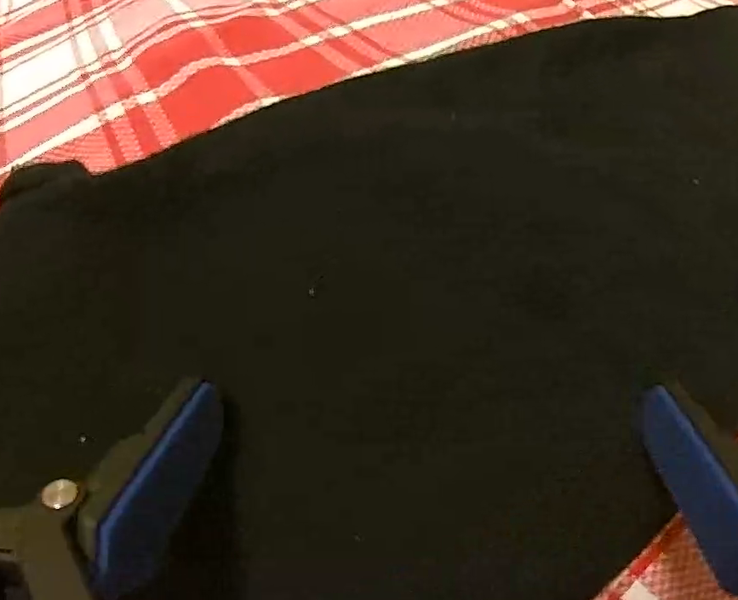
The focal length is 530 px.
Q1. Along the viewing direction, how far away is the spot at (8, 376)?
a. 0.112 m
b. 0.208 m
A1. a

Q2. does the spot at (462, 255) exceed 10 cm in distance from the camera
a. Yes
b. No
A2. a

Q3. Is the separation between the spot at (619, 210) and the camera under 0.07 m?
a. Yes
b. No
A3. b

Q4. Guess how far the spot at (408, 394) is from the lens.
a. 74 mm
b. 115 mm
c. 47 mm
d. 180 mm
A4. b

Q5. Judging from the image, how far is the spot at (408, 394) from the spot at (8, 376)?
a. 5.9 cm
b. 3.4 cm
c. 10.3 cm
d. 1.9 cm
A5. c

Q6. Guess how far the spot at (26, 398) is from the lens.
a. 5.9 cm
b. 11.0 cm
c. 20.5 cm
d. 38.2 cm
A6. b

